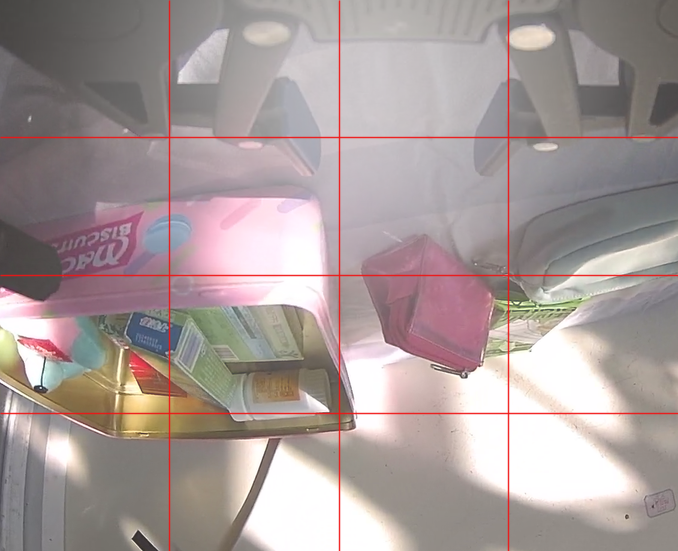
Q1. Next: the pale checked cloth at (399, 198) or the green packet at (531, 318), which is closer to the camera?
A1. the pale checked cloth

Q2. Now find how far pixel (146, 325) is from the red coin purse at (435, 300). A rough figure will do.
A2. approx. 0.18 m

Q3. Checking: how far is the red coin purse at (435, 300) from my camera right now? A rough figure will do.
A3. approx. 0.28 m

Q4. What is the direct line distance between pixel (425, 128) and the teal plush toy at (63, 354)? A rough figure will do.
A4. approx. 0.30 m

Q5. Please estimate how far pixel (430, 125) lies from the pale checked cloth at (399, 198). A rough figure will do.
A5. approx. 0.05 m

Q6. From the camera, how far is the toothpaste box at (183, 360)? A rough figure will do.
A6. approx. 0.28 m

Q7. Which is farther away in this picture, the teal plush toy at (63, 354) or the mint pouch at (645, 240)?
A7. the teal plush toy

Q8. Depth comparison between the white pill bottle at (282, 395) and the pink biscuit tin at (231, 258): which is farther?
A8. the white pill bottle

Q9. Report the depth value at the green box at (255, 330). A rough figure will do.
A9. approx. 0.32 m

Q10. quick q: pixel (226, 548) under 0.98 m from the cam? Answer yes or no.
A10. yes

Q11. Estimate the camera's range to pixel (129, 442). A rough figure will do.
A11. approx. 0.54 m

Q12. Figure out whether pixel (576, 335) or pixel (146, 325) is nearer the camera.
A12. pixel (146, 325)

